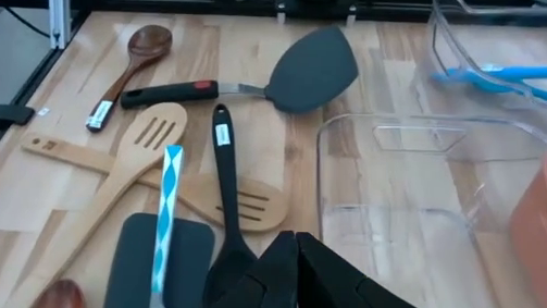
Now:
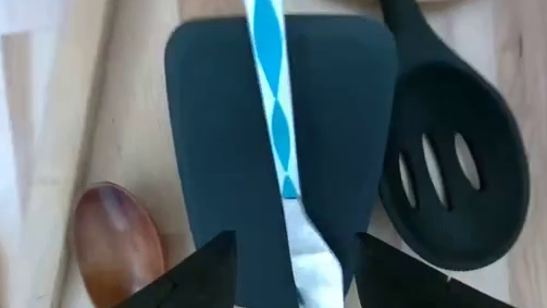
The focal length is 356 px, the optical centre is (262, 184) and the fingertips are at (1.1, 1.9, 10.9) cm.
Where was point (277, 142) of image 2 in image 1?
[155, 263]
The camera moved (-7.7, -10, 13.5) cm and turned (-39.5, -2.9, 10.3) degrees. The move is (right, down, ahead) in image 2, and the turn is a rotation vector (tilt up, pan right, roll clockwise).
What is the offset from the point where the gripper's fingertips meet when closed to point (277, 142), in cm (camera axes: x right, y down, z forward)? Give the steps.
In image 1: (155, 263)
Lens distortion: small
Corrected for the turn = (155, 263) rotated by (39.5, 2.9, -10.3) degrees = (161, 24)
Shift in y = 24 - 142 = -118 px
Pixels from centre = 24 - 184 = -160 px
Depth = (focal length * move down - pixels from centre * move ahead) / shift = (356 * (-10) - (-160) * 13.5) / (-118) = (-3560 - (-2160)) / (-118) = -1400 / (-118) = 11.9 cm
Right of the camera = (x - centre x) * depth / focal length = (277 - 262) * 11.9 / 356 = 0.5 cm
Down from the camera = (y - centre y) * depth / focal length = (142 - 184) * 11.9 / 356 = -1.4 cm
Offset = (right, down, depth) - fingertips = (0.5, -1.4, 11.9) - (1.1, 1.9, 10.9) = (-0.6, -3.3, 1.0) cm
Would closing now pinch that exact spot? no
